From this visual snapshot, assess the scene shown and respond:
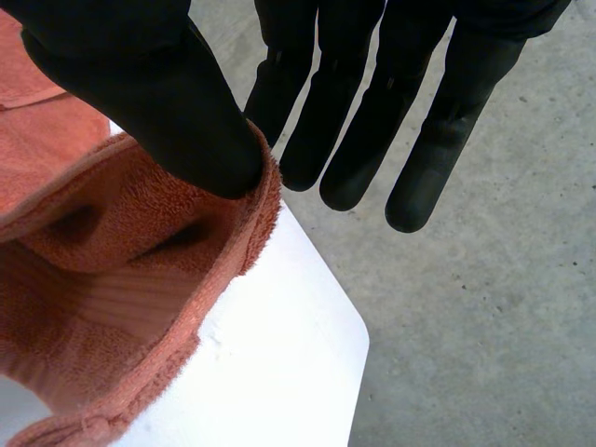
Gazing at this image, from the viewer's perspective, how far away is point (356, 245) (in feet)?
2.405

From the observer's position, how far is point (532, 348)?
678mm

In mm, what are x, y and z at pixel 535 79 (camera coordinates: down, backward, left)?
(-221, -570, -378)

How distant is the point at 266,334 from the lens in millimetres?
475

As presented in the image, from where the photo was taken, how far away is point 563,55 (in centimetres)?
55.2

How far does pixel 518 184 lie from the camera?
24.23 inches

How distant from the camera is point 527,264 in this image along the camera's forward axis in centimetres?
64.3

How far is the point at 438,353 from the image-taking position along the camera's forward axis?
2.422 feet

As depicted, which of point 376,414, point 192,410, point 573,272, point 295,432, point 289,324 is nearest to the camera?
point 192,410

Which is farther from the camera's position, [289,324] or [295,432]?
[289,324]

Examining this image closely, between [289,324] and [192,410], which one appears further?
[289,324]

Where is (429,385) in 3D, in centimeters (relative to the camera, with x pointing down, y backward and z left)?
(34.4, -76.1, -28.2)

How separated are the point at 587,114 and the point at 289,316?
1.812ft

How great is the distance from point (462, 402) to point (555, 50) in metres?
0.666

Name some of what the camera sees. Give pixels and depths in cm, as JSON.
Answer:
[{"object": "concrete floor", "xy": [484, 326], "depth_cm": 69.4}]

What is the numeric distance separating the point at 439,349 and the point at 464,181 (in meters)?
0.343

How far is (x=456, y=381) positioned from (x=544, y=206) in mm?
385

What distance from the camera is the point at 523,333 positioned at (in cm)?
67.5
